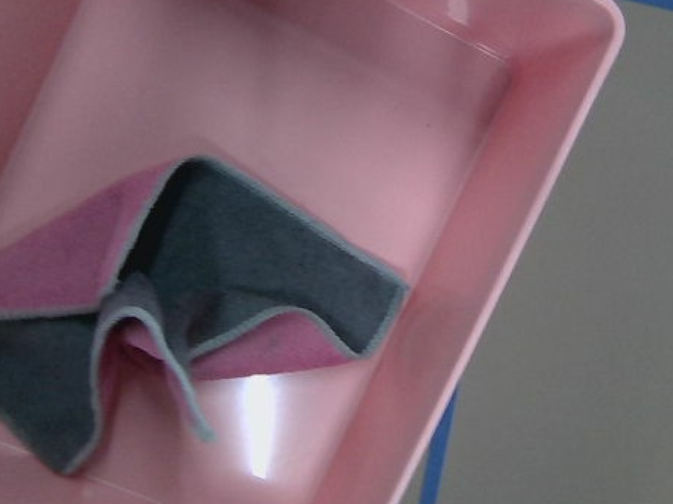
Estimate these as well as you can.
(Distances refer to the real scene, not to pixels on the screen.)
The straight-line distance between the spot at pixel (x=363, y=27) and the spot at pixel (x=157, y=95) is 0.12 meters.
The straight-line distance between the spot at pixel (x=31, y=198) and the spot at pixel (x=412, y=395) is 0.22 meters.
The straight-line distance between the spot at pixel (x=512, y=338) and the spot at pixel (x=112, y=382) is 0.22 meters.
